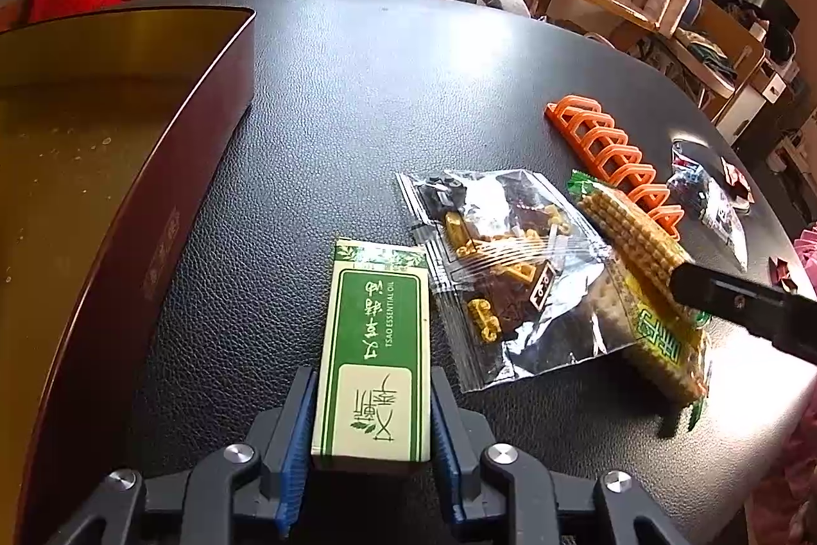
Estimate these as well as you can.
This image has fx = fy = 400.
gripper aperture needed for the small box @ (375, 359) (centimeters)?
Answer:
3.0 cm
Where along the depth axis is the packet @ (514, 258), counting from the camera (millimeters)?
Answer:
163 mm
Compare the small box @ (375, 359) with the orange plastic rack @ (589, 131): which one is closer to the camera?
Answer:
the small box
